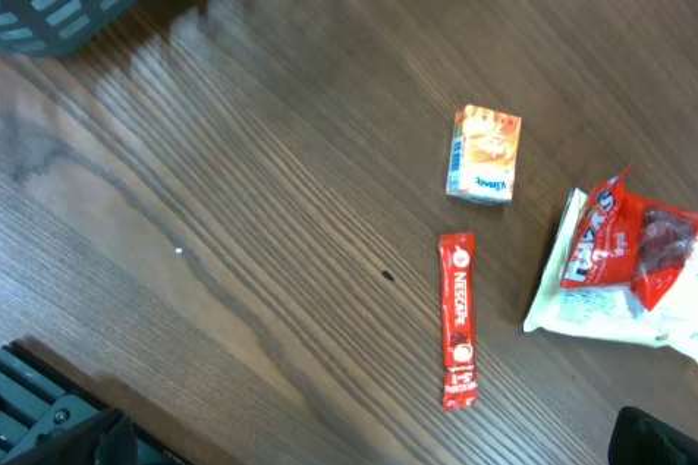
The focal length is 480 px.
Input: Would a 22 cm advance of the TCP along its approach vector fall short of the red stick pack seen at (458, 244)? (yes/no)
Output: yes
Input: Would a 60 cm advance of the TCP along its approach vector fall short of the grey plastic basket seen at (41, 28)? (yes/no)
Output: no
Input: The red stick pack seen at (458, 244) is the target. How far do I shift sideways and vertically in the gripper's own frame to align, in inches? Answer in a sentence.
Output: To center the red stick pack seen at (458, 244) on the tool axis, the gripper moves 2.9 in to the right and 3.7 in down.
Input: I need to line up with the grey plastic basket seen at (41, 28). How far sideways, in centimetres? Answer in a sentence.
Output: The horizontal offset in the image from the tool tip to the grey plastic basket seen at (41, 28) is 19.0 cm to the left.
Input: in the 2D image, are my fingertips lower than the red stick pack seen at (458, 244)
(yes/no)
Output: Yes.
